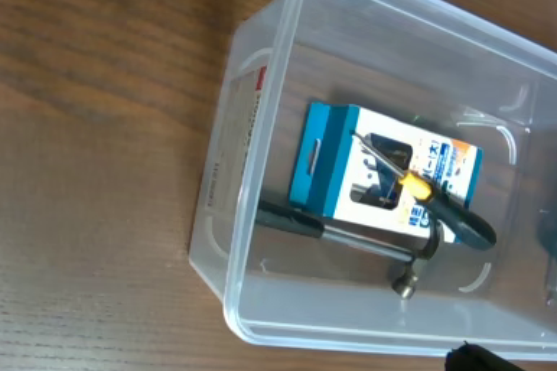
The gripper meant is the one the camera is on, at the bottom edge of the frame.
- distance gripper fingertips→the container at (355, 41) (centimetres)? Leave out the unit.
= 27.6
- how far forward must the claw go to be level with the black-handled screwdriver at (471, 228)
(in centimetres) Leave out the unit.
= 22.6
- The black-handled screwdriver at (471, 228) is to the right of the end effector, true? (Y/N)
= Y
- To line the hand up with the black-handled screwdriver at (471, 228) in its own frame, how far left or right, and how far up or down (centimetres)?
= right 18.0, then down 9.4
